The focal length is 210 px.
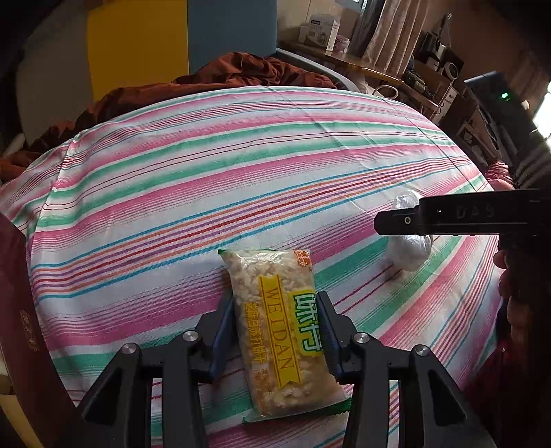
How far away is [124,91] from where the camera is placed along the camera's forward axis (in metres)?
0.216

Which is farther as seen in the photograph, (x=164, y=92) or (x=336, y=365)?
(x=164, y=92)

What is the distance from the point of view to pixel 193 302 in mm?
119

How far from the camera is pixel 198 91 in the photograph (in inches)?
11.00

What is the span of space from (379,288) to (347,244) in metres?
0.044

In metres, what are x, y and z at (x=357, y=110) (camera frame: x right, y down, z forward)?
(0.159, -0.250, 0.326)

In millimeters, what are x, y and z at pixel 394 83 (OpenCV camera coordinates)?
(637, -832, 745)

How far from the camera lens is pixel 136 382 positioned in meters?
0.048

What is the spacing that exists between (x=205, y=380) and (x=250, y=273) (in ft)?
0.203

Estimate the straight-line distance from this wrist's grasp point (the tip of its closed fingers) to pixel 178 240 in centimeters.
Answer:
7.6

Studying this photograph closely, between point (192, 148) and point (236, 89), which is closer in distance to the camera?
point (192, 148)

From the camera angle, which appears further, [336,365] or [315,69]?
[315,69]

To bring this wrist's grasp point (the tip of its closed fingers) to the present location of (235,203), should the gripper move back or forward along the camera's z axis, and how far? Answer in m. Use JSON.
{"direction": "forward", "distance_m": 0.034}

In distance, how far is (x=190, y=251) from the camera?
137mm

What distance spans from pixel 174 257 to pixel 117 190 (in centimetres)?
9.9

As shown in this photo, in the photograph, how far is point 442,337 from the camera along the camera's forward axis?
126 millimetres

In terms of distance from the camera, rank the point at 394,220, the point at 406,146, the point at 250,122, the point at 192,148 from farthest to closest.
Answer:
the point at 406,146 → the point at 250,122 → the point at 192,148 → the point at 394,220

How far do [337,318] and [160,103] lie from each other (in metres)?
0.359

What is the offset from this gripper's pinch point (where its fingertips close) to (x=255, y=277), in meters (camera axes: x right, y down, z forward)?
(-0.010, -0.015, -0.019)

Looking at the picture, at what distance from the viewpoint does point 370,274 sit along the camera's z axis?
0.150 m

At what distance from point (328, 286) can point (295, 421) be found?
0.304ft

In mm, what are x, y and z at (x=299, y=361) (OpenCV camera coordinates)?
(12, 59, 91)

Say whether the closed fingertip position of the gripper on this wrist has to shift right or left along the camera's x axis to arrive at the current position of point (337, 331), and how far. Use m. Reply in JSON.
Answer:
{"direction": "right", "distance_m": 0.027}

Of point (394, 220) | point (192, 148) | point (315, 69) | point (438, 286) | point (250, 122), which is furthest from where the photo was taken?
point (315, 69)

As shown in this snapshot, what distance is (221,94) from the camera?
27.2 cm

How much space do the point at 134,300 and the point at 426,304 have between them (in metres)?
0.223

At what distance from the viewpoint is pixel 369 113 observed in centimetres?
33.5
